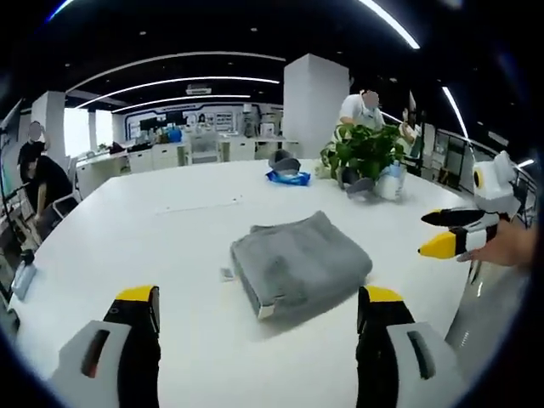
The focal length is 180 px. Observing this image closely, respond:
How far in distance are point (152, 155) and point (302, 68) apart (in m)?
3.116

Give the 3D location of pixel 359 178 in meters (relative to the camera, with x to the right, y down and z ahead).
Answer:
(0.370, -0.114, 0.640)

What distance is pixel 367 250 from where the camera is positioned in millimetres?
326

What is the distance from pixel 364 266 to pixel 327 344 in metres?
0.135

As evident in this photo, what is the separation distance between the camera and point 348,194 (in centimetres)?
60.0

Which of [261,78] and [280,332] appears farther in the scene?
[261,78]

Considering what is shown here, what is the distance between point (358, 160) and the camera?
0.606 meters

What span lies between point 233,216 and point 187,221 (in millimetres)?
116

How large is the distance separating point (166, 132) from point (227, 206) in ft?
11.353

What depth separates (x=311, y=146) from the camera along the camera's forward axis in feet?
9.859

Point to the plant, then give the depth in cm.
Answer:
(364, 150), 58.2 cm

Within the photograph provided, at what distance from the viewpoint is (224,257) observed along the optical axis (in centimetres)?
30.6

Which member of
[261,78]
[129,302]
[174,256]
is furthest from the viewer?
[261,78]

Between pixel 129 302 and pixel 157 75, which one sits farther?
pixel 157 75

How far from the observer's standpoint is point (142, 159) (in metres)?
2.135

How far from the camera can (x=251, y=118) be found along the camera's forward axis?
325.5 centimetres

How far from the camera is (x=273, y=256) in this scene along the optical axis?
0.844 feet

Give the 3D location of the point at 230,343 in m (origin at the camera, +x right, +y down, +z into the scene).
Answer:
(-0.041, 0.158, 0.162)
